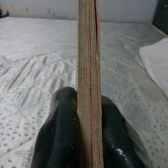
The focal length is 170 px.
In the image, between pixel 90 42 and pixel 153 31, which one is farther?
pixel 153 31

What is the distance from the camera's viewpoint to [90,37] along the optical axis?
0.077m

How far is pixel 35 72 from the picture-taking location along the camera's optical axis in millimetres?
597

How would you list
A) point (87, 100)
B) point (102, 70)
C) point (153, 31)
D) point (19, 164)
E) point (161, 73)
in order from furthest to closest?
point (153, 31) → point (102, 70) → point (161, 73) → point (19, 164) → point (87, 100)

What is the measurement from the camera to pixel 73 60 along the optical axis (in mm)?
707

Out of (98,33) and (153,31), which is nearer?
(98,33)

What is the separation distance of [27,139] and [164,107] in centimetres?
38.6

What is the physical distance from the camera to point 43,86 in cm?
52.3

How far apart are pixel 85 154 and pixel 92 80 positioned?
2.9 centimetres

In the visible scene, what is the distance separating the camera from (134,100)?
50.1 centimetres

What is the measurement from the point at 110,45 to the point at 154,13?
0.671 metres

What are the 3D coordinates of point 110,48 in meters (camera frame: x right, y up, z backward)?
(0.130, 0.177, -0.849)

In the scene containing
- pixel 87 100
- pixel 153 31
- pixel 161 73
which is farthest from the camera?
pixel 153 31

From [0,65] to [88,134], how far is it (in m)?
0.662

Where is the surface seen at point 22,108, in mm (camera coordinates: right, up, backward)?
(-165, -66, -428)

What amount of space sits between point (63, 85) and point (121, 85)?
0.632ft

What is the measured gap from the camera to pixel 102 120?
0.069 m

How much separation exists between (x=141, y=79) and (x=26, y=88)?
1.321 feet

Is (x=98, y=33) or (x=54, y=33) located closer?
(x=98, y=33)

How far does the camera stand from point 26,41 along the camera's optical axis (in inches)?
34.26

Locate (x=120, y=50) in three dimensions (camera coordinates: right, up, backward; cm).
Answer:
(17.8, 16.4, -83.7)

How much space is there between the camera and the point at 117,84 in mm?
570

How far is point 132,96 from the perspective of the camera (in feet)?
1.705
